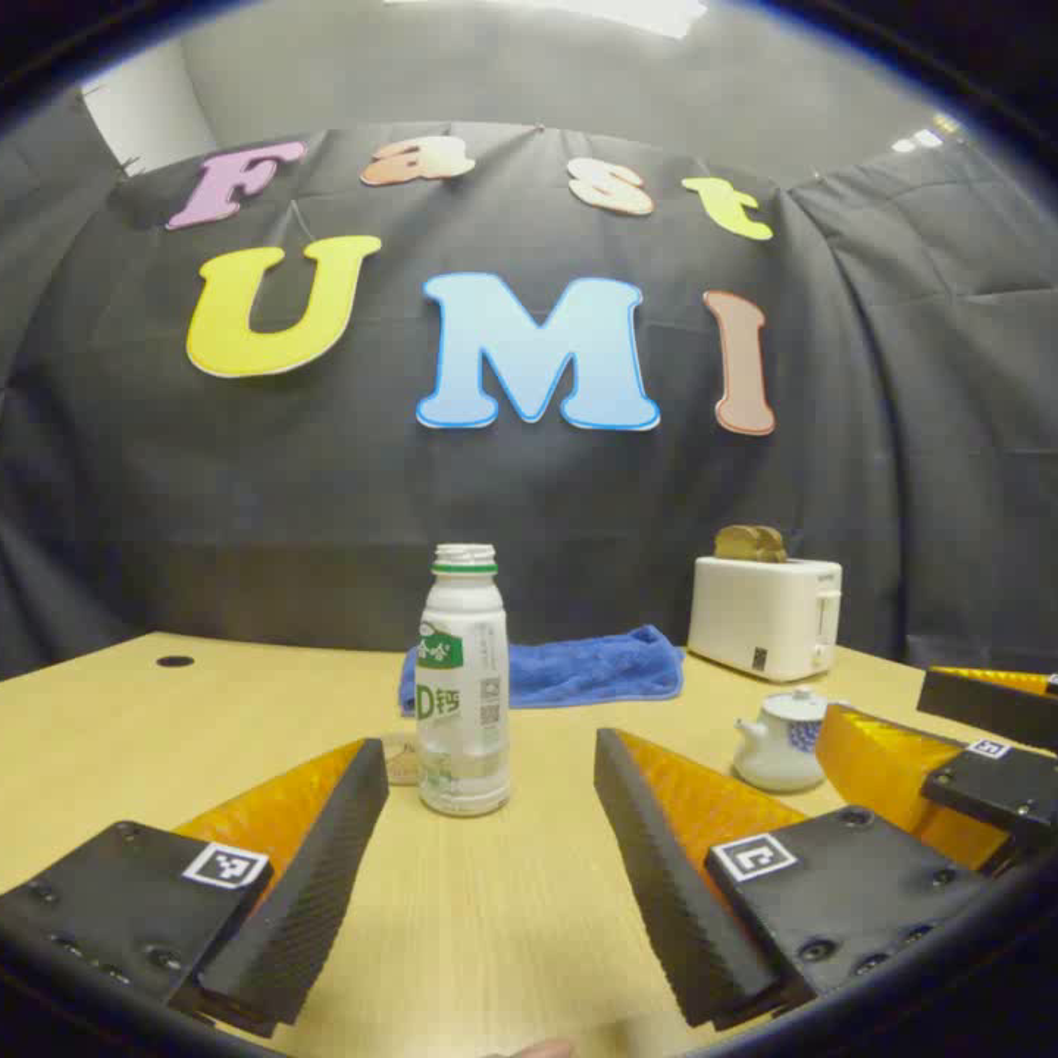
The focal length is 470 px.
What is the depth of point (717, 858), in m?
0.061
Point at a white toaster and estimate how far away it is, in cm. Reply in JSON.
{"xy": [764, 604], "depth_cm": 54.2}
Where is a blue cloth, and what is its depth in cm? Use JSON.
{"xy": [614, 666], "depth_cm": 49.4}
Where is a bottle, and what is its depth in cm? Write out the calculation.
Pixel: (465, 619)
Opposite edges: (415, 679), (507, 679)
Size in the image = 507 - 415 = 92 px
Actual size ≈ 5.4 cm
Depth = focal length × actual size / size in the image = 470 × 5.4 / 92 = 27.6 cm
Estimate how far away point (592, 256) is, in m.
0.679
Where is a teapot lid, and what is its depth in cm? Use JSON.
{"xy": [798, 703], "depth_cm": 28.2}
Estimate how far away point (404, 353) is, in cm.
66.0
